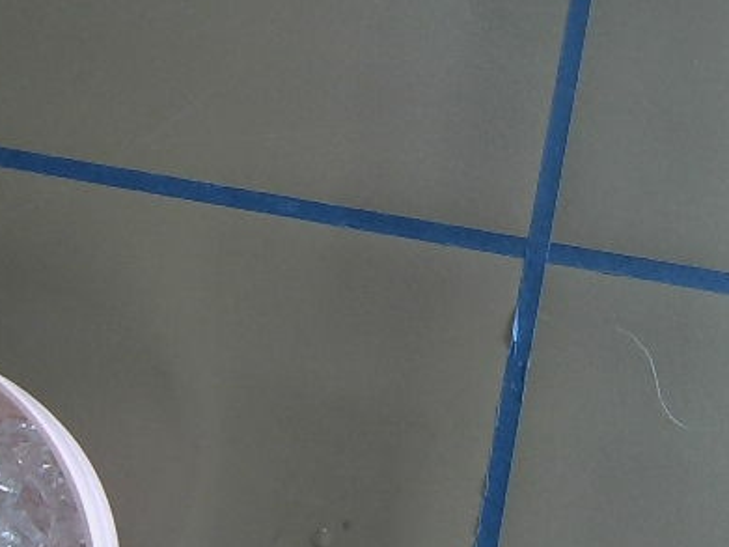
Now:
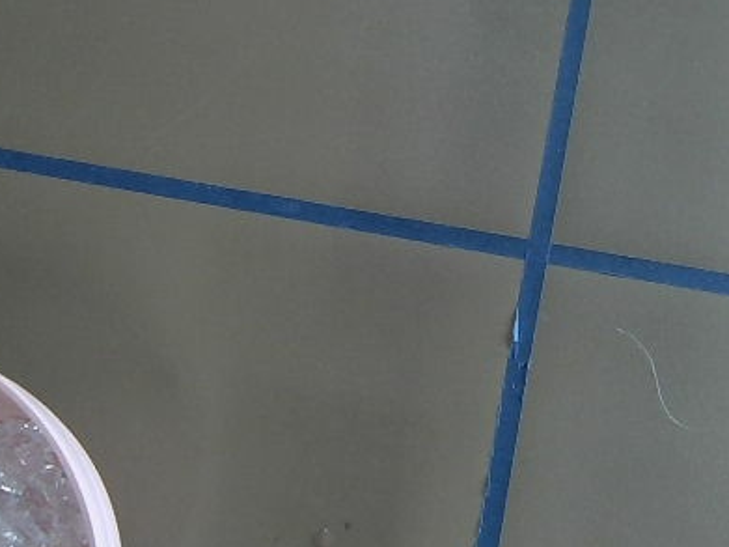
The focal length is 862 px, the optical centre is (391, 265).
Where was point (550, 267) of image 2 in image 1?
[550, 266]
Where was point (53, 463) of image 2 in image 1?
[50, 463]
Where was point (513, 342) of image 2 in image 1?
[512, 341]
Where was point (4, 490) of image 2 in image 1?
[2, 489]
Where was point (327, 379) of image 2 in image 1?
[325, 379]
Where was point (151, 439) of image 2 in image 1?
[150, 438]
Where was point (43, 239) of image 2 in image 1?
[41, 238]
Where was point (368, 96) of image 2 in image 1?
[367, 94]
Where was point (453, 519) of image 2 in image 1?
[452, 519]
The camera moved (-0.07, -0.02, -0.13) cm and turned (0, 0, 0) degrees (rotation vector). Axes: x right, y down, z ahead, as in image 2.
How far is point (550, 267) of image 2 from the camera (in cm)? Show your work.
In image 1: (550, 266)
Lens distortion: small
Corrected for the turn = (550, 266) rotated by (0, 0, 0) degrees = (550, 266)
Disparity in y = 266 - 267 = -1 px, too small to triangulate
Depth ≈ 40.8 cm
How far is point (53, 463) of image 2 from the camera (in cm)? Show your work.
In image 1: (50, 463)
Lens distortion: small
Corrected for the turn = (50, 463) rotated by (0, 0, 0) degrees = (50, 463)
Disparity in x = 50 - 53 = -3 px, too small to triangulate
Depth ≈ 36.6 cm
